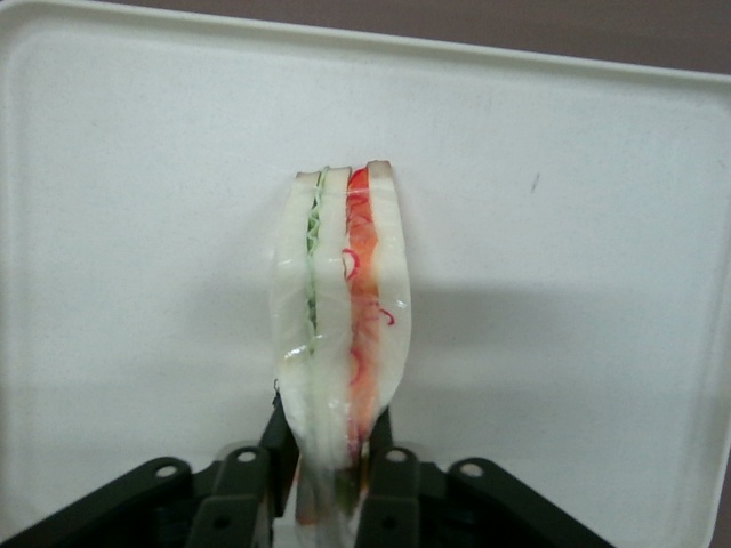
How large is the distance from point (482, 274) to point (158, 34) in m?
0.187

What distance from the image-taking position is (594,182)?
218 mm

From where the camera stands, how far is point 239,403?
0.728 ft

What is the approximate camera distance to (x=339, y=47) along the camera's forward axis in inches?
7.99

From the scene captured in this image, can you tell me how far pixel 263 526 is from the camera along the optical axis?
4.02 inches

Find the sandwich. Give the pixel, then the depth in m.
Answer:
(339, 321), 0.145 m

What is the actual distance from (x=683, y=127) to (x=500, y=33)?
10.2cm

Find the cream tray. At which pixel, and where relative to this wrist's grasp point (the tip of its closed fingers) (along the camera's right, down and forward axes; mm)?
[571, 228], offset (113, -78, 57)

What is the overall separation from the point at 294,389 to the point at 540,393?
0.485 ft

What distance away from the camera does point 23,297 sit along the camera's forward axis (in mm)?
210

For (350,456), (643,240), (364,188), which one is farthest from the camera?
(643,240)

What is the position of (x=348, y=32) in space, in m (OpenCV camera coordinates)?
(-0.009, -0.113, 0.201)

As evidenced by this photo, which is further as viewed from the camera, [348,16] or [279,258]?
[348,16]

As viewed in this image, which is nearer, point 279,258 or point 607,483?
point 279,258

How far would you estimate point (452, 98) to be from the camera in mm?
209

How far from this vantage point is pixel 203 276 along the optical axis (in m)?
0.213

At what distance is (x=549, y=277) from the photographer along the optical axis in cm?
22.3

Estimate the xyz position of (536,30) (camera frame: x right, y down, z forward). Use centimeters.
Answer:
(7.9, -11.8, 20.7)

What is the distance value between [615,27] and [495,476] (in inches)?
8.44
